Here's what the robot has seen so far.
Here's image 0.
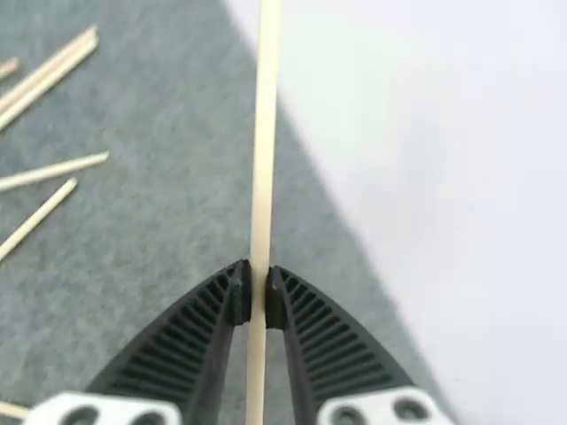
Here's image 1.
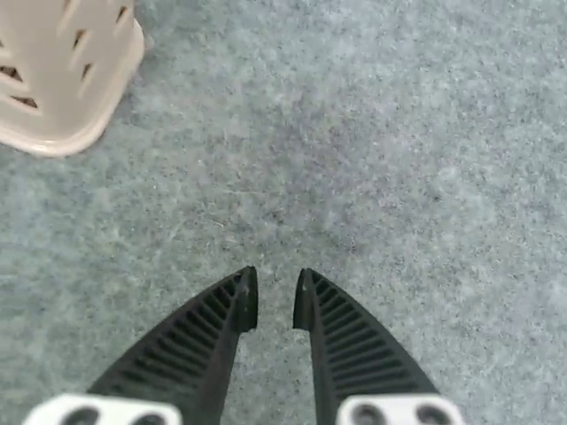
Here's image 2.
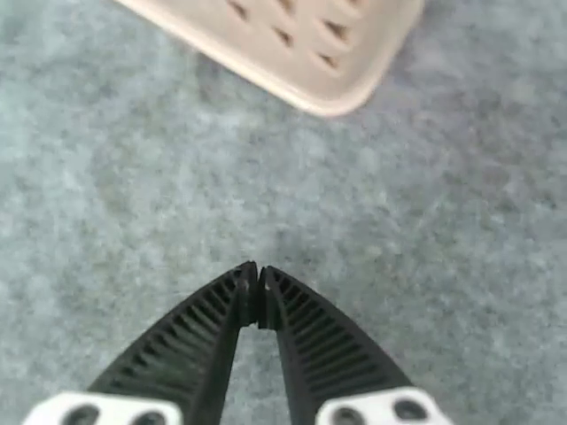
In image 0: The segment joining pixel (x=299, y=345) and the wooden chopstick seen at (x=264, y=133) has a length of 6.7cm.
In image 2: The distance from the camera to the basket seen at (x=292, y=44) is 12.2cm.
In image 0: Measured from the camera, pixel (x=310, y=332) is 10.1cm away.
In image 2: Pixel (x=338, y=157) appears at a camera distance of 14.7cm.
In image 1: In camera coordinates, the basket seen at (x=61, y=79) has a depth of 11.7cm.
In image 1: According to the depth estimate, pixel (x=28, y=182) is 14.3cm from the camera.
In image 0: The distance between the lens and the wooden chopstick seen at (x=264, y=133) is 12.9cm.
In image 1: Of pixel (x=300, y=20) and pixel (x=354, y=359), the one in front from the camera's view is pixel (x=354, y=359).
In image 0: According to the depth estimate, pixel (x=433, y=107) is 31.6cm from the camera.
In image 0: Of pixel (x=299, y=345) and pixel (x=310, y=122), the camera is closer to pixel (x=299, y=345).
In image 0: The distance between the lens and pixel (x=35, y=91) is 26.4cm.
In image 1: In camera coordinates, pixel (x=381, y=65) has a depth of 21.0cm.
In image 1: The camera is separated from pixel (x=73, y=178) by 14.8cm.
